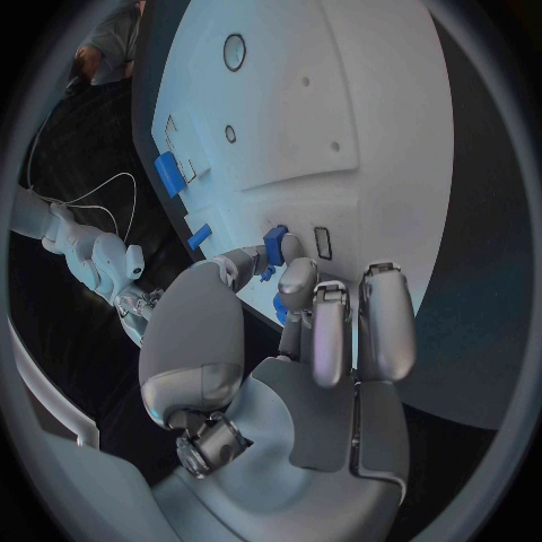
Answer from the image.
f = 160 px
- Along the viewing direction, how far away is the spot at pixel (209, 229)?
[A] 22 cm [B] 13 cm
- A
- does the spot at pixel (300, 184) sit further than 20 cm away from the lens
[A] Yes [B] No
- B
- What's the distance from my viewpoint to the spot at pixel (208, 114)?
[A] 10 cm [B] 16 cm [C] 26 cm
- A
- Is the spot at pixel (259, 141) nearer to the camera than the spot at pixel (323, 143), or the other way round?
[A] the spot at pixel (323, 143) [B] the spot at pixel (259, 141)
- A
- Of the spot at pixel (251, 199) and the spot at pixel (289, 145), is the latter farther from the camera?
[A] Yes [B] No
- B
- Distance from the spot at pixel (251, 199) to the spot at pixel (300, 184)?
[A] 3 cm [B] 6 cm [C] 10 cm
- B
